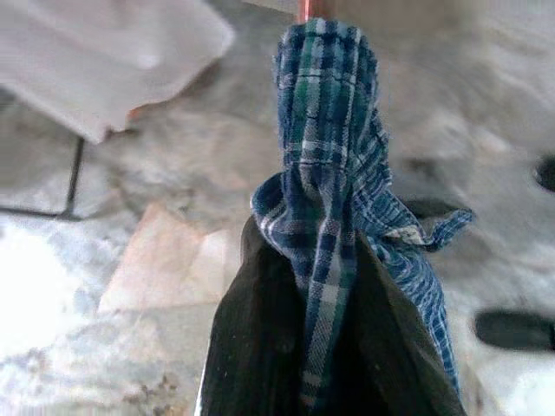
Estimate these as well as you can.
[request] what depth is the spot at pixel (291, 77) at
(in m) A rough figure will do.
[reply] Estimated at 0.07 m.
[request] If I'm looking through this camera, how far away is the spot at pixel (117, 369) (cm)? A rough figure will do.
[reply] Roughly 88 cm.
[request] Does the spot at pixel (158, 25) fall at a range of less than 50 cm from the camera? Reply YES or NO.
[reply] NO
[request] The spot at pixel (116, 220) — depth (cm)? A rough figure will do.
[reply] Depth: 97 cm.
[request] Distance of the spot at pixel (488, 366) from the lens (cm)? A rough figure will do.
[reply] Estimated at 60 cm.
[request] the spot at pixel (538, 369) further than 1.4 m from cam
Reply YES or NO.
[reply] NO
